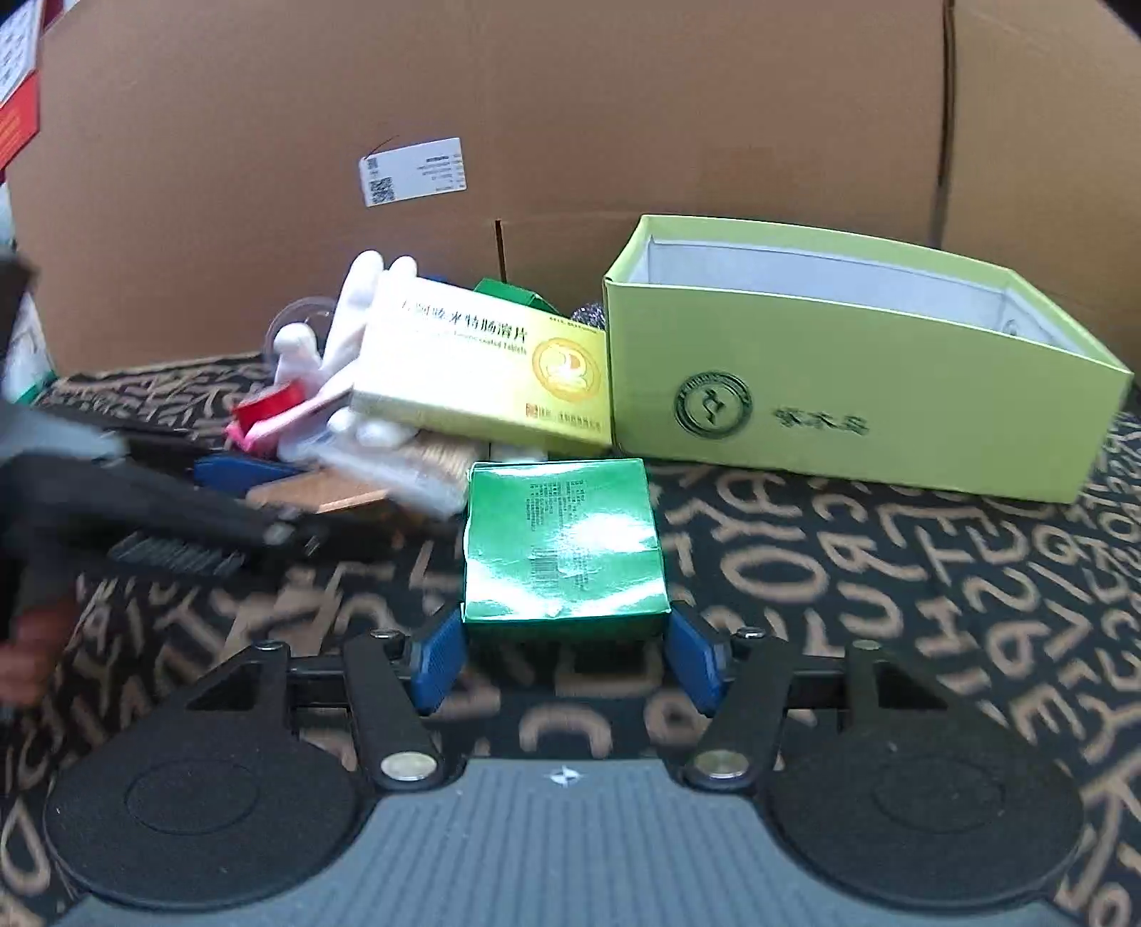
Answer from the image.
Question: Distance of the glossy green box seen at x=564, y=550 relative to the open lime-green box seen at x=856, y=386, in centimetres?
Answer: About 15.3 cm.

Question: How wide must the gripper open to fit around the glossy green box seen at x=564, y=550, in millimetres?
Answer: About 52 mm.

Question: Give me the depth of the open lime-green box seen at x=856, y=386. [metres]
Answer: About 0.201 m.

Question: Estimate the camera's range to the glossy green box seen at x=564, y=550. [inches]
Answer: About 5.5 in.

